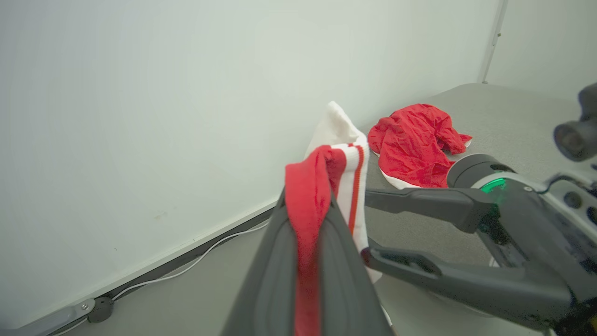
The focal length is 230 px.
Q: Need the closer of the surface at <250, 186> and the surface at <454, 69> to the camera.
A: surface at <250, 186>
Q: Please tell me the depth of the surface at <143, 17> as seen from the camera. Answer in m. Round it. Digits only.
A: 0.38
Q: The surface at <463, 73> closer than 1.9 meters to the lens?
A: yes
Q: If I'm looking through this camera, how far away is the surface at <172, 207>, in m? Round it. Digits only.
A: 0.55
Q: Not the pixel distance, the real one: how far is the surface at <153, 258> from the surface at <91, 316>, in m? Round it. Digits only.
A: 0.16
